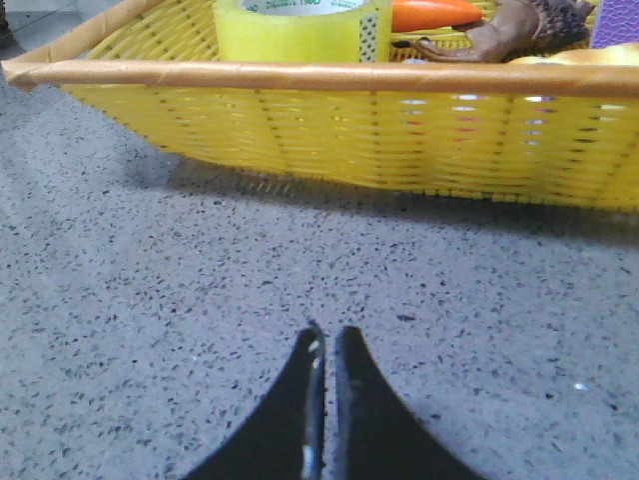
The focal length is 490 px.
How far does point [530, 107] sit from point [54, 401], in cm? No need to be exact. 18
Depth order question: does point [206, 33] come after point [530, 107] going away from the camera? Yes
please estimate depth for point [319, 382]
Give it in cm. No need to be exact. 9
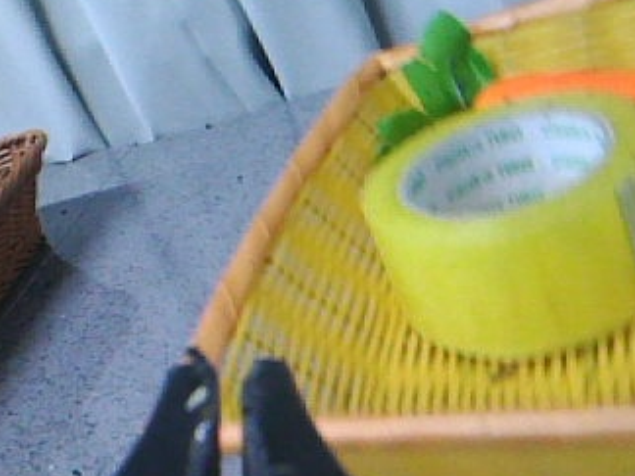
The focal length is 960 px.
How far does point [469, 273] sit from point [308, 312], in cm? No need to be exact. 7
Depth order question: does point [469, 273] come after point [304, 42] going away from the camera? No
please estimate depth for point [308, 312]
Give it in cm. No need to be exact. 38
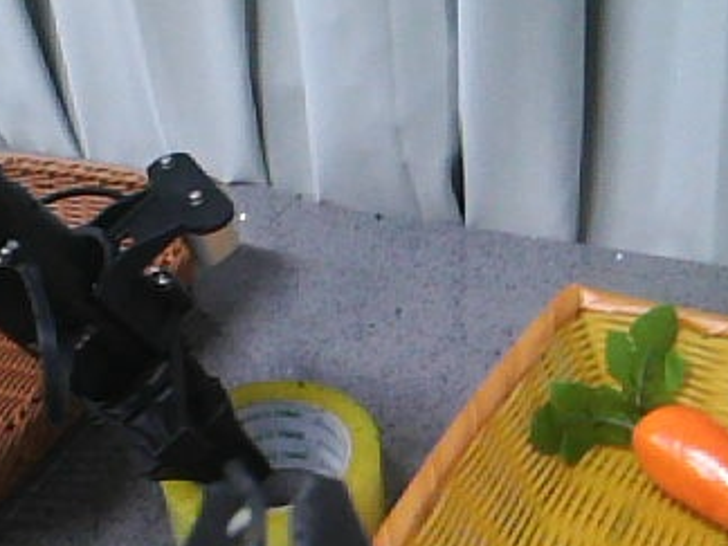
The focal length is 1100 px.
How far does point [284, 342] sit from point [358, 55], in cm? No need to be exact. 20
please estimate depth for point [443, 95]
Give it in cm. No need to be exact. 74
